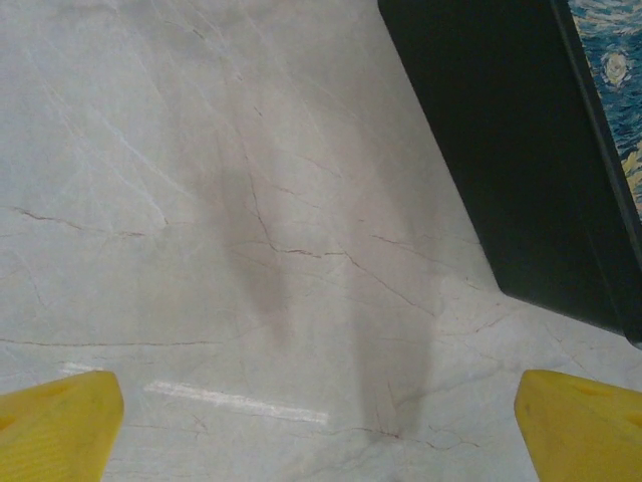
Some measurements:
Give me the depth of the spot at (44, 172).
It's roughly 6.2 inches from the lens.
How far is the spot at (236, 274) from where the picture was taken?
I'd estimate 7.0 inches.
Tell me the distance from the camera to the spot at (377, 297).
Roughly 7.7 inches.
